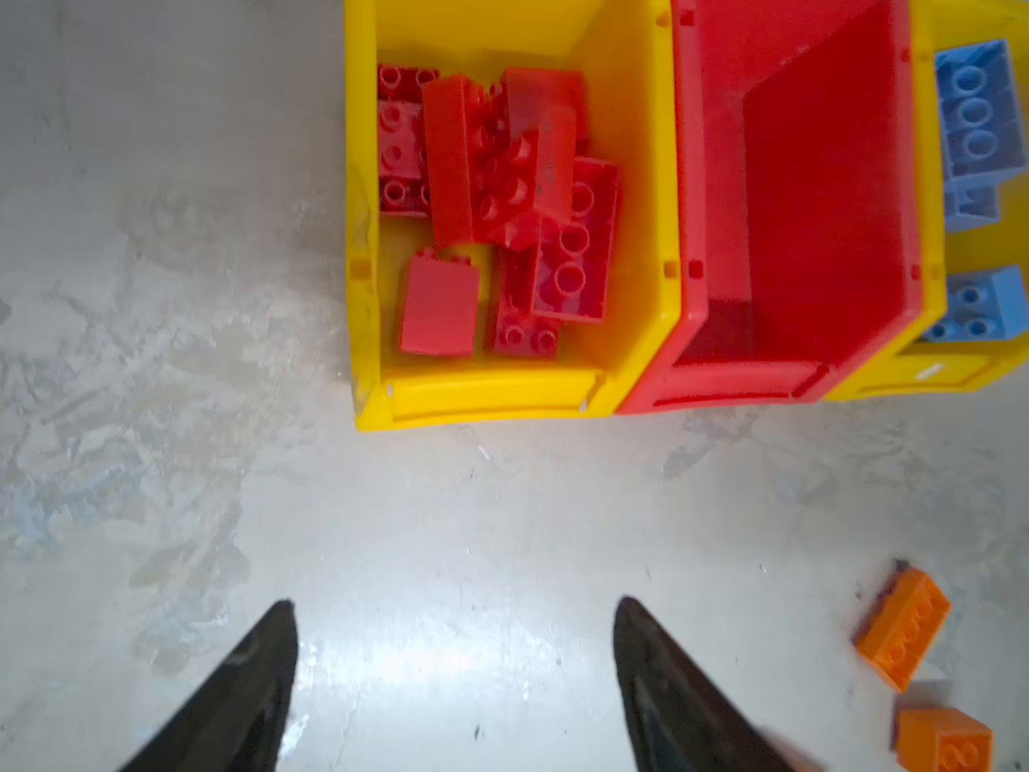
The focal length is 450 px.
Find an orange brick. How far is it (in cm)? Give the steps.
Position in the image: (894, 644)
Opposite edges: (877, 672), (934, 583)
Span in the image = √((934 − 877)² + (672 − 583)²) = 106 px
Physical span ≈ 6.5 cm
Distance from the camera = focal length × physical span ÷ span in the image = 450 × 6.5 ÷ 106 = 27.6 cm
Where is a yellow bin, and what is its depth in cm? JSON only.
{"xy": [473, 21], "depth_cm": 19.7}
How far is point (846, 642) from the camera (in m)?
0.283
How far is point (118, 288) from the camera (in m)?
0.196
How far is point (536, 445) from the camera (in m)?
0.238
